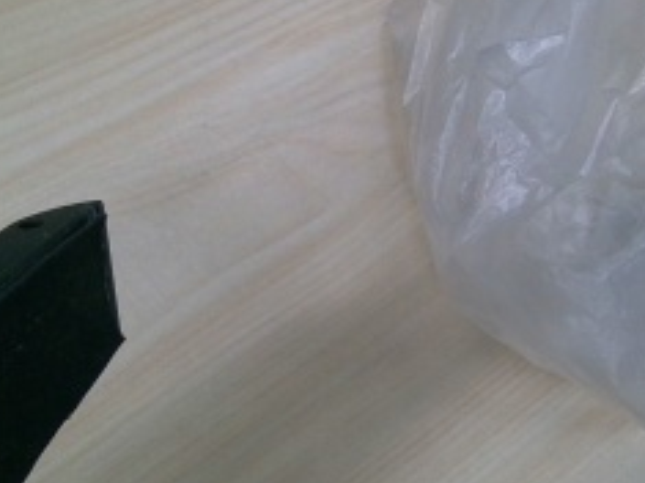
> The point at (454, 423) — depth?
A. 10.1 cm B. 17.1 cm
B. 17.1 cm
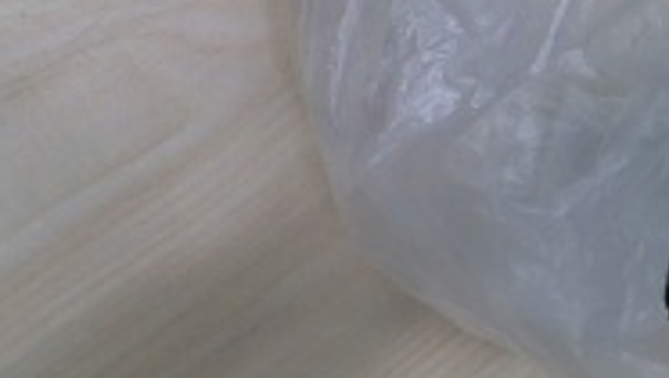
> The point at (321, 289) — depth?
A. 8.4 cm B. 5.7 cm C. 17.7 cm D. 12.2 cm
C. 17.7 cm
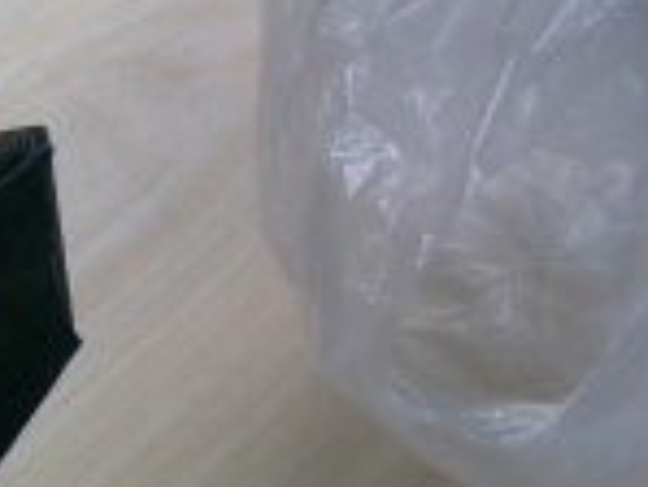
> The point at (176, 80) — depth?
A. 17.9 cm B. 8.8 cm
A. 17.9 cm
